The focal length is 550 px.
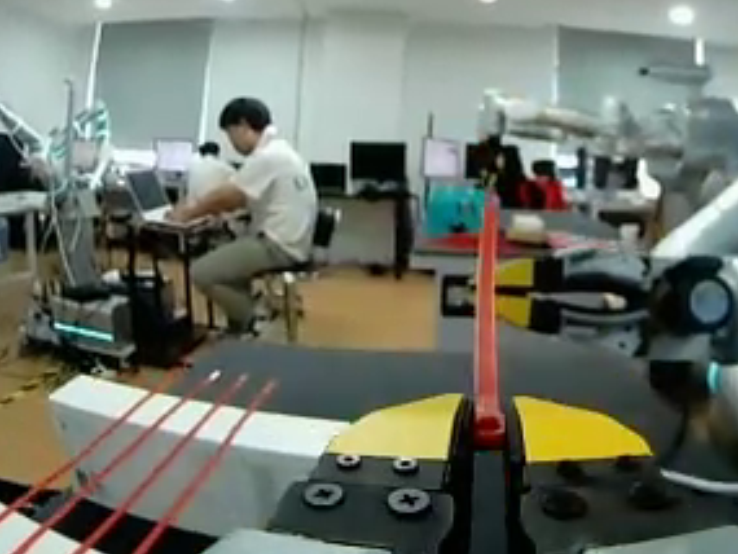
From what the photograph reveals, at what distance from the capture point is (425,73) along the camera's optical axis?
15.556 ft

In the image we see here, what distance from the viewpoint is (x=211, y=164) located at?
4773 mm

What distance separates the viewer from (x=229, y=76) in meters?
5.29

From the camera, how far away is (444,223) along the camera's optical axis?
2099mm

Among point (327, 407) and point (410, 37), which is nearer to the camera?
point (327, 407)

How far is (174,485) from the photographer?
0.43 metres

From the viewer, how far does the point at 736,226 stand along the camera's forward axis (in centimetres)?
60.7

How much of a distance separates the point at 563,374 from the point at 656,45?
477.9 cm

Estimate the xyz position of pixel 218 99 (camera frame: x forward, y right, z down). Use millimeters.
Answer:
(5374, -1624, -1747)

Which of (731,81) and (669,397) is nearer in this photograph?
(669,397)

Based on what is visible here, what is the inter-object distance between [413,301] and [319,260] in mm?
1649

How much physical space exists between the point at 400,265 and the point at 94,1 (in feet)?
13.00

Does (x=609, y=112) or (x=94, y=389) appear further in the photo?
(x=609, y=112)

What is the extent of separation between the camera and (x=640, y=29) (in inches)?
168.01

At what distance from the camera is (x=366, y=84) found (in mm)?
4879

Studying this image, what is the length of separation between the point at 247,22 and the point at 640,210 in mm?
4305

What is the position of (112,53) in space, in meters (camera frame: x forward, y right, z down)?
(5.517, -3.113, -2.351)

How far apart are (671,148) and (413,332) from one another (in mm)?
1899

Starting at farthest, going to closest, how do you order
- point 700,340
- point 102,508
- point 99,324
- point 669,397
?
point 99,324 → point 669,397 → point 102,508 → point 700,340

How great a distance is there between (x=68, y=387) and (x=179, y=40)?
5788 millimetres

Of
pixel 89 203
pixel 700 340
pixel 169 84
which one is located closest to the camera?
pixel 700 340

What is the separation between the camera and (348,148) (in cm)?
501.4

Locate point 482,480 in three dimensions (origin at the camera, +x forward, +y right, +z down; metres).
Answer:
(0.549, 0.109, 0.220)
